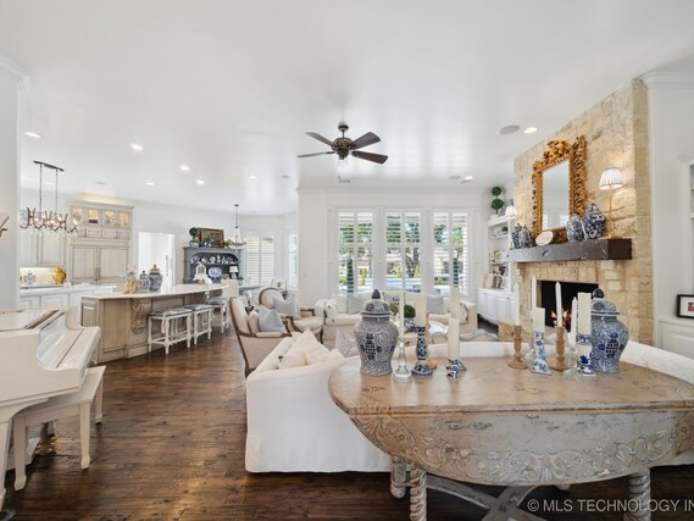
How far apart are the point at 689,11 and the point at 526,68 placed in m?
0.96

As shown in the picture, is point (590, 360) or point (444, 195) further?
point (444, 195)

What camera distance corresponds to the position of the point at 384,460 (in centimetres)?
193

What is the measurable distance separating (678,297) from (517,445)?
2733 millimetres

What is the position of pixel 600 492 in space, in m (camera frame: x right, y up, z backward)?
(1.46, -1.33, -1.70)

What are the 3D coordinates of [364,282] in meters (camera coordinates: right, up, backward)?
(0.38, -0.46, -6.45)

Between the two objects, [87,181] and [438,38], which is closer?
[438,38]

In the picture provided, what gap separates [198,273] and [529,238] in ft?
22.9

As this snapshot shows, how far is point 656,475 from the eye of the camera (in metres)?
1.81

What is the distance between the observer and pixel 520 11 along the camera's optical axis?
1.93m

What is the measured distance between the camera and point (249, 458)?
77.0 inches

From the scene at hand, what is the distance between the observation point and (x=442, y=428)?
118 centimetres

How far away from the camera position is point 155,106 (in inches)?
127

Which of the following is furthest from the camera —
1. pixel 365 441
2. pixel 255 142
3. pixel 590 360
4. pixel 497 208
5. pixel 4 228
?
pixel 497 208

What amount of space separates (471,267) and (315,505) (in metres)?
5.63

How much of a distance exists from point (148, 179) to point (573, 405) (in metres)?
6.94

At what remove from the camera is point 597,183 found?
3207mm

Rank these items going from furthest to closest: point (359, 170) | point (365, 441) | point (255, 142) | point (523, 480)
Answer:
point (359, 170) → point (255, 142) → point (365, 441) → point (523, 480)

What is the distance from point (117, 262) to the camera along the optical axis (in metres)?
7.34

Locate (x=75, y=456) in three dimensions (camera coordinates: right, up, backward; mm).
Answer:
(-1870, -1355, -2197)

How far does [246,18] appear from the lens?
80.7 inches

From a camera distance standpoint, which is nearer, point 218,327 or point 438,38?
point 438,38

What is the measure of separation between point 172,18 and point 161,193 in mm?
5752
